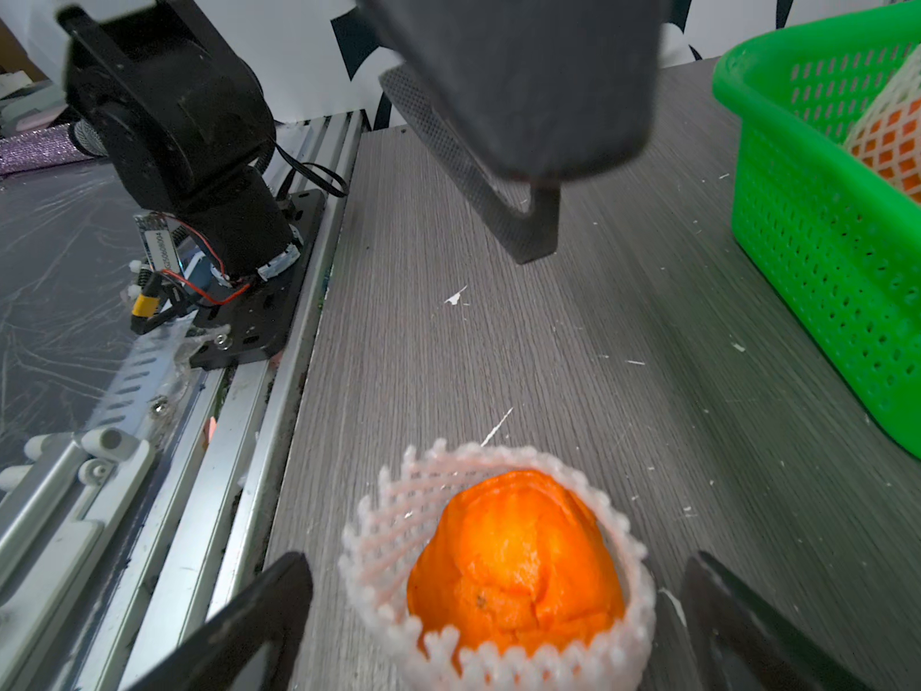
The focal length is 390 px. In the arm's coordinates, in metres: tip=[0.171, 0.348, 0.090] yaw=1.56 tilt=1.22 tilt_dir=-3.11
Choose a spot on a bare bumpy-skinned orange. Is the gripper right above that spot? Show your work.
Bare bumpy-skinned orange: pixel (512, 574)
Spot straight below the gripper: (509, 585)
Gap right in the image ≈ 0.001 m
Gap up in the image ≈ 0.003 m
Image right, in the arm's axes = (cos(yaw), sin(yaw)) = (cos(1.56), sin(1.56)) = (0.011, 1.000)
Image up, in the arm's axes = (-sin(yaw), cos(yaw)) = (-1.000, 0.011)
Move = gap right × image right + gap up × image up = 0.001 × (0.011, 1.000) + 0.003 × (-1.000, 0.011) = (-0.003, 0.001) m
Goal = tip + move = (0.171, 0.348) + (-0.003, 0.001) = (0.168, 0.349) m
Distance to move = √((-0.003)² + 0.001²) = 0.003 m
Lined up (within 0.02 m)? 0.003 < 0.02, so yes
